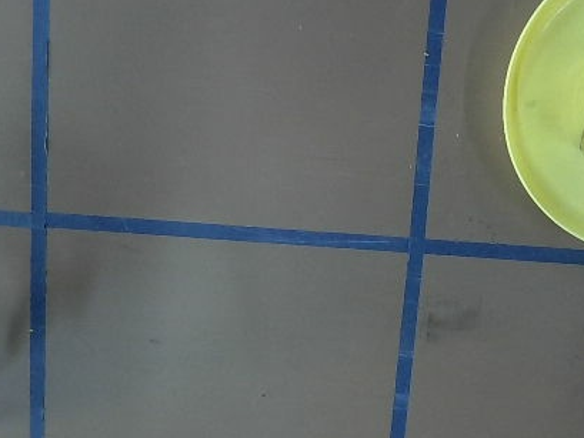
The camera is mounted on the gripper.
The camera sees the spot at pixel <283, 186> at a depth of 42 cm.
The depth of the spot at pixel <486, 401> is 43 cm.
The estimated distance from the spot at pixel <486, 401> to the spot at pixel <254, 318> is 16 cm.
Along the camera's viewing axis, the spot at pixel <254, 318> is 44 cm out.
A string stretched from the spot at pixel <153, 388> to the spot at pixel <283, 186> would measure 16 cm.
The spot at pixel <42, 111> is at a depth of 42 cm.
From the spot at pixel <573, 114> to the spot at pixel <190, 210> it is 25 cm.
